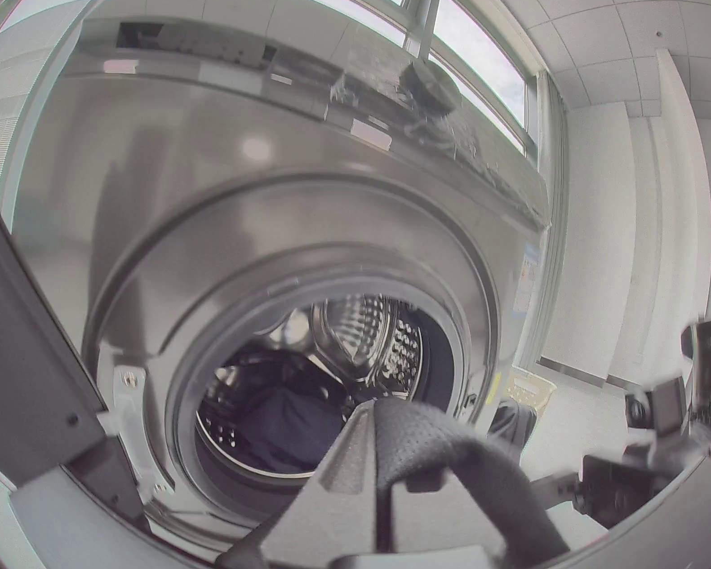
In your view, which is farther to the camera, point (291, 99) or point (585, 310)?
point (585, 310)

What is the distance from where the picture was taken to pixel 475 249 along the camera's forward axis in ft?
0.75

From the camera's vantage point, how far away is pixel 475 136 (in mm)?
195

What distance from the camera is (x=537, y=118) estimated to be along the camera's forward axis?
1462mm

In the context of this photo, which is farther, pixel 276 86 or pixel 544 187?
pixel 544 187

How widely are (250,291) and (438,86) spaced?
222mm

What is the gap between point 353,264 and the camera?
178mm

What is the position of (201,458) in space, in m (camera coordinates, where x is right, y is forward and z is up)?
(-0.147, 0.166, -0.161)

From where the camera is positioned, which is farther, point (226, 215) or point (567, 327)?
point (567, 327)

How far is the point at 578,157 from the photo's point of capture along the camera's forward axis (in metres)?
1.52

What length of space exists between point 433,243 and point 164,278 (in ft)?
0.71

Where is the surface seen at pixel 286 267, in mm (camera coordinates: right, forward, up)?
(-47, 159, 12)

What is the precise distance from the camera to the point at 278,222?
15.1cm

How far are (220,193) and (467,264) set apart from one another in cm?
23.2

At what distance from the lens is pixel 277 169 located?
0.13 metres

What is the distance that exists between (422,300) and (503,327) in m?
0.17

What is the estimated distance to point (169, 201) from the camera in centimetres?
11.1
